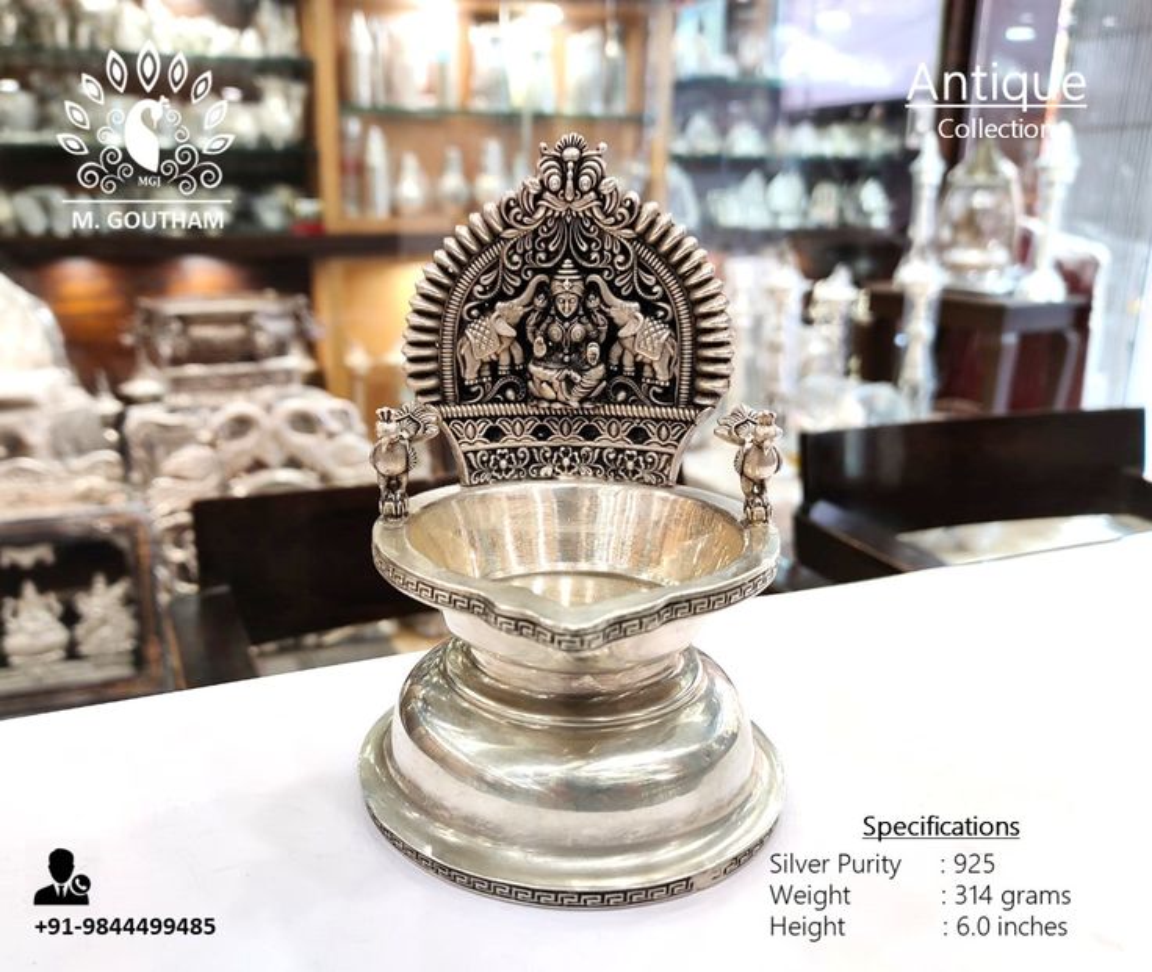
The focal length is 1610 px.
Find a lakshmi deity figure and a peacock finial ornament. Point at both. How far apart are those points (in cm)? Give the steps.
Lakshmi deity figure: at (567, 342), depth ~ 34.5 cm
Peacock finial ornament: at (399, 453), depth ~ 32.3 cm
Offset across the image ~ 4.1 cm
Depth offset = 34.5 - 32.3 = 2.2 cm
Distance = sqrt(offset across the image**2 + depth offset**2) = sqrt(4.1**2 + 2.2**2) = 4.7 cm
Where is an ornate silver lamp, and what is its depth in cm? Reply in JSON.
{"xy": [573, 561], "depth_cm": 35.2}
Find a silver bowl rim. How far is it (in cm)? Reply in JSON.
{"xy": [586, 617], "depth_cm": 27.2}
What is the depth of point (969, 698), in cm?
38.0
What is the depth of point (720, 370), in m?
0.341
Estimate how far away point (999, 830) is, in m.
0.322
